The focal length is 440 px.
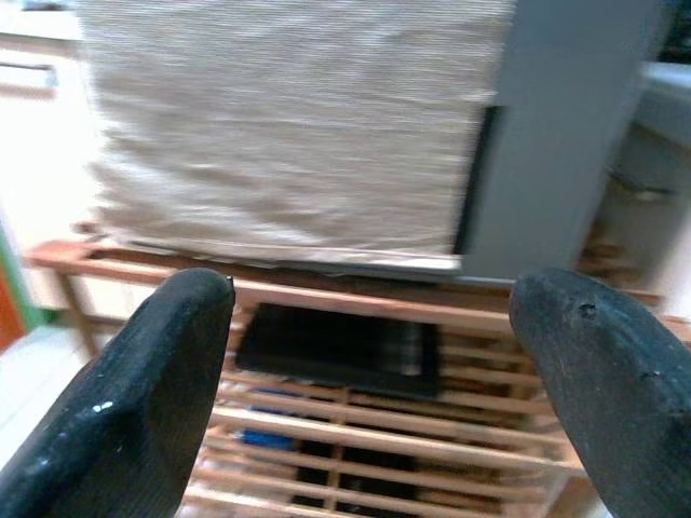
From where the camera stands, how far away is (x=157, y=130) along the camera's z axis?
1.155 feet

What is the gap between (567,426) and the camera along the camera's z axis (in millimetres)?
82

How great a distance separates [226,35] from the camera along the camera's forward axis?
0.31 metres

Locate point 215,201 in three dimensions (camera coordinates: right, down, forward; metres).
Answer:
(-0.110, -0.045, 0.375)

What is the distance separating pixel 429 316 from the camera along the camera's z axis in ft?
1.30

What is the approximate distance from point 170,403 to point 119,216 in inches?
15.27

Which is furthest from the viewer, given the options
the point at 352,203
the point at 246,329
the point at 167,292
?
the point at 246,329

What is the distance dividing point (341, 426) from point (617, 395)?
0.50m

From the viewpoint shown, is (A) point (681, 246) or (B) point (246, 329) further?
(B) point (246, 329)

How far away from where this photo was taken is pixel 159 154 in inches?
14.26

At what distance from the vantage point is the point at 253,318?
23.16 inches

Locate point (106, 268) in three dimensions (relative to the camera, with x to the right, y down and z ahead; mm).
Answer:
(-226, 14, 414)

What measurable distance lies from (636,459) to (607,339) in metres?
0.02

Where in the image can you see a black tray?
[341, 352]

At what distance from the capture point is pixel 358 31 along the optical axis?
0.29 m

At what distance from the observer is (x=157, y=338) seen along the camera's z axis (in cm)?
6.7

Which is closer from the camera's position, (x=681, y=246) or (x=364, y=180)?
(x=364, y=180)

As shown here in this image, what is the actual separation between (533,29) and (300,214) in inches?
8.45
